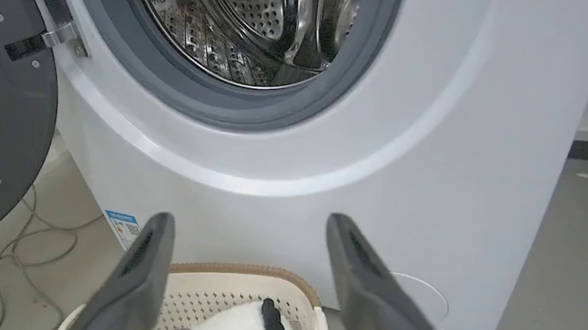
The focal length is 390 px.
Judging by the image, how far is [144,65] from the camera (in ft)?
1.461

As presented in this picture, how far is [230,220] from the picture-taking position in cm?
52.2

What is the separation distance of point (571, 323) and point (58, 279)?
0.872m

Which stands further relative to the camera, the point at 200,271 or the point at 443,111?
the point at 200,271

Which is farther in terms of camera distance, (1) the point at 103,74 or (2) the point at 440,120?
(1) the point at 103,74

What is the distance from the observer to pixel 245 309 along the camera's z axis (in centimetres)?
47.0

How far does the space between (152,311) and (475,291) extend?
1.471ft

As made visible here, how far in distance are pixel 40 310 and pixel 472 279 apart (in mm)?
713

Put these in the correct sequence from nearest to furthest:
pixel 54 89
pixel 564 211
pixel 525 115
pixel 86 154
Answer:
1. pixel 525 115
2. pixel 54 89
3. pixel 86 154
4. pixel 564 211

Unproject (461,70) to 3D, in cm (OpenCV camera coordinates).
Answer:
(13.3, -7.5, 33.6)

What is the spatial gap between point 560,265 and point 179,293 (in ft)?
1.948

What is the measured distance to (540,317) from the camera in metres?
0.566

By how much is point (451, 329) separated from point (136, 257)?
51.1 centimetres

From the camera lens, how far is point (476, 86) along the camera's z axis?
12.79 inches

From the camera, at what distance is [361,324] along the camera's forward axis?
0.085 m

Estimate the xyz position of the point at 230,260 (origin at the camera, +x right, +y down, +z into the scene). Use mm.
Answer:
(-98, 147, 577)

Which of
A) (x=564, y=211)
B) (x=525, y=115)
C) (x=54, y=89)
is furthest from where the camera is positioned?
(x=564, y=211)

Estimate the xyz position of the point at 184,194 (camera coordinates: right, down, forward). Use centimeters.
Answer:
(-15.4, 4.1, 52.4)

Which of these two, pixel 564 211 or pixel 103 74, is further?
pixel 564 211

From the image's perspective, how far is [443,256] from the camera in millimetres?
433

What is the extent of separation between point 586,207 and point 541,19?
606 mm

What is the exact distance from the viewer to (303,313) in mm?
443

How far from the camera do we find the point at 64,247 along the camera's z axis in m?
0.783
